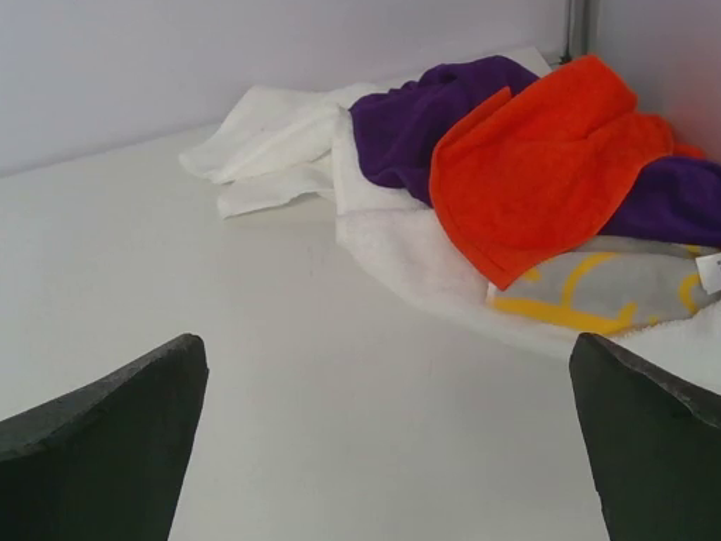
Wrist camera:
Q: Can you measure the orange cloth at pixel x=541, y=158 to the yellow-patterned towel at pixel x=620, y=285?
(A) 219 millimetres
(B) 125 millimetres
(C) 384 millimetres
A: B
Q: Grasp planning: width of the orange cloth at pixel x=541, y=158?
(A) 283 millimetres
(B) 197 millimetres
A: B
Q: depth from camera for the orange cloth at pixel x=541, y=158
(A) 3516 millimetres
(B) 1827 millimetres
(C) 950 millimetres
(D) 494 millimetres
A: D
